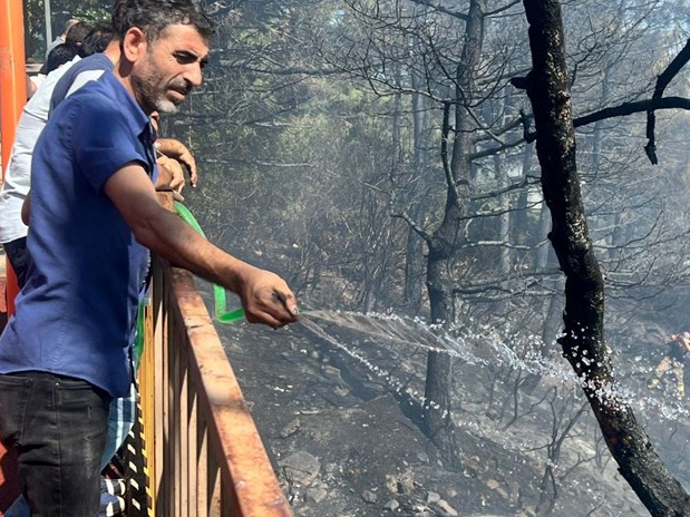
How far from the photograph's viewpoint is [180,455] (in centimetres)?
203

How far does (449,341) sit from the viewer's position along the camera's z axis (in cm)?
1179

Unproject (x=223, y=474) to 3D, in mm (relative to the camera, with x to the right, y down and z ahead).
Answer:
(-208, 373, 1433)

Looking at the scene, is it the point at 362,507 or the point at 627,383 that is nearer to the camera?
the point at 362,507

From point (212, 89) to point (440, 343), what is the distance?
6.11 meters

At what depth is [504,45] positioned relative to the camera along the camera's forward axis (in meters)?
9.98

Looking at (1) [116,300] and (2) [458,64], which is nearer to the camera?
(1) [116,300]

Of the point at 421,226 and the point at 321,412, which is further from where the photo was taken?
the point at 421,226

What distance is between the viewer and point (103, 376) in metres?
2.01

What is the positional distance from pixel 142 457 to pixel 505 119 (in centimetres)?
1206

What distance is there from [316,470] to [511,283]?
6690 millimetres

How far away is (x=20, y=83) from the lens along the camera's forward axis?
17.8ft

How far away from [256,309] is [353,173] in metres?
15.6

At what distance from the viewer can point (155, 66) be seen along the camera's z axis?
2.16 m

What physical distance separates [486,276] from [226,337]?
15.1ft

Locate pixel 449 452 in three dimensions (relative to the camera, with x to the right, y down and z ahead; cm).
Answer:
(145, 269, 1123)

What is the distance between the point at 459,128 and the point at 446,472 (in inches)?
180

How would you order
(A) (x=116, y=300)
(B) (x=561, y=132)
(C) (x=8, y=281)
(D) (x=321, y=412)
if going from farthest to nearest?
(D) (x=321, y=412), (C) (x=8, y=281), (B) (x=561, y=132), (A) (x=116, y=300)

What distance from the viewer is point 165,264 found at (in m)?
2.62

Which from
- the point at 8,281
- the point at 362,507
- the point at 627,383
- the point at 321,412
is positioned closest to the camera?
the point at 8,281

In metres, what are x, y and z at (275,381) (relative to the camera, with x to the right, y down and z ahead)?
(-0.97, 1.74, 11.68)

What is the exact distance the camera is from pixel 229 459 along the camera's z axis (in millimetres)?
1367

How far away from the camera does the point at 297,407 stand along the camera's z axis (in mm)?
11069
